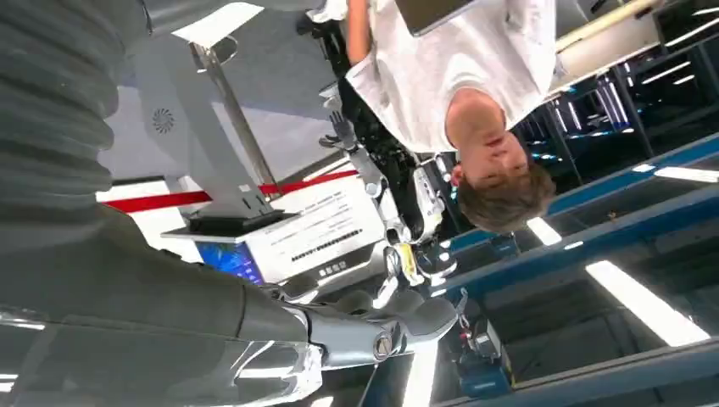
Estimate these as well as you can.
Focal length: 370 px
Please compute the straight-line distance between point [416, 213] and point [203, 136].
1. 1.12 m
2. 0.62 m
1
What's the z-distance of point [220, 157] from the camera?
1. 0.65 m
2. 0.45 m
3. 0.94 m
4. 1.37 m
4
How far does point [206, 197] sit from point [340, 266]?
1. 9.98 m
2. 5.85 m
2
